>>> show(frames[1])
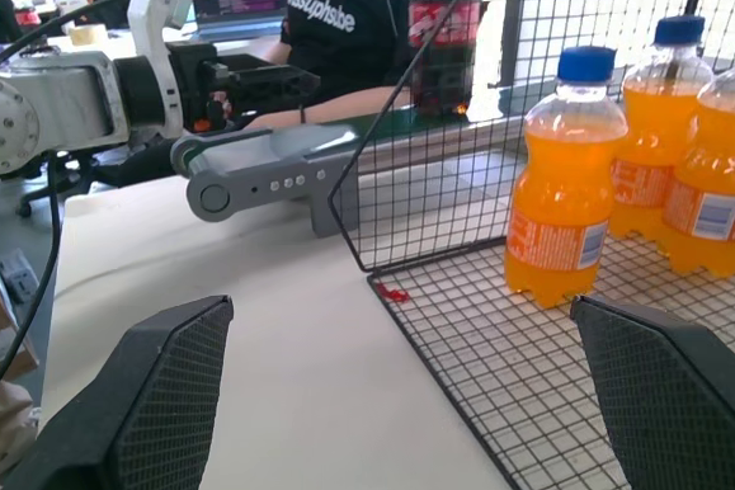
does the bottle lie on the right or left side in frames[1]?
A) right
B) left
A) right
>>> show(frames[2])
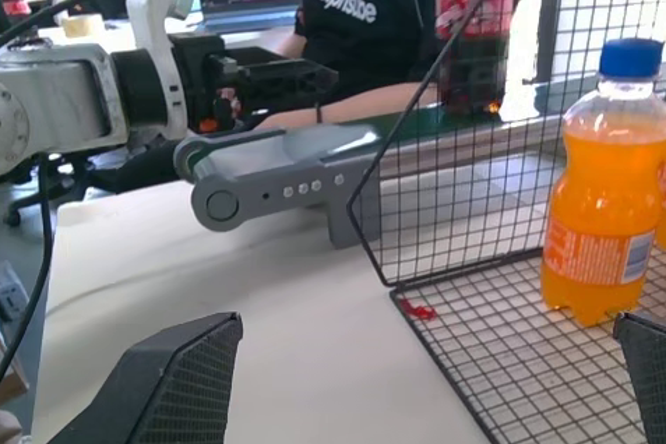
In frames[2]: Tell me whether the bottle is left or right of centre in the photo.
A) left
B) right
B) right
